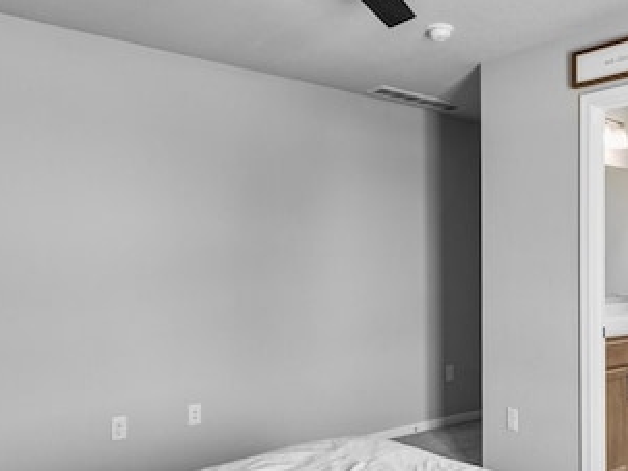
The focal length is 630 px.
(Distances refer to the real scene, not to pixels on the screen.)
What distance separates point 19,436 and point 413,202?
9.22ft

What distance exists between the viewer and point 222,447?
3.83 meters

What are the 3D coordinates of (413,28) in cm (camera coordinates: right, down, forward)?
(51, -102, 323)

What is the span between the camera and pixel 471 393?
494cm

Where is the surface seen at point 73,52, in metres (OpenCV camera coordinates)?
(-1.16, -0.89, 3.64)

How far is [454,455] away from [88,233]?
2567 mm

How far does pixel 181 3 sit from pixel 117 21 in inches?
17.7

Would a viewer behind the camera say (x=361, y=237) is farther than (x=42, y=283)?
Yes

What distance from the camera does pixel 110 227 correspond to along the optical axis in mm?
3658

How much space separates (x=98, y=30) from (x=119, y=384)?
5.95 ft

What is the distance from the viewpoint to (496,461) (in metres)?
3.43

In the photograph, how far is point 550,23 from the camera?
3031mm

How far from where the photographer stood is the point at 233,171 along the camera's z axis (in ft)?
13.2

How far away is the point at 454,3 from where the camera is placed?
9.53 feet

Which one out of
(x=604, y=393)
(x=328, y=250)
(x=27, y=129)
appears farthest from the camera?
(x=328, y=250)

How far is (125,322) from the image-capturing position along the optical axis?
3643 mm

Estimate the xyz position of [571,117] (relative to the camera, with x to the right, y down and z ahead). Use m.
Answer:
(1.31, -0.61, 3.12)

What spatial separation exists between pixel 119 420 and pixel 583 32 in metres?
3.12

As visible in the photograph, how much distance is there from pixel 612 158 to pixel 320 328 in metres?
2.37

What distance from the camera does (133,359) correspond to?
3648 mm

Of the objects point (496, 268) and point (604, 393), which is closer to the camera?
point (604, 393)

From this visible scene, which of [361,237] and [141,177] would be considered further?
[361,237]

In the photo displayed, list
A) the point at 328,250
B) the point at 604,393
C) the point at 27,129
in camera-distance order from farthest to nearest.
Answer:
the point at 328,250, the point at 27,129, the point at 604,393
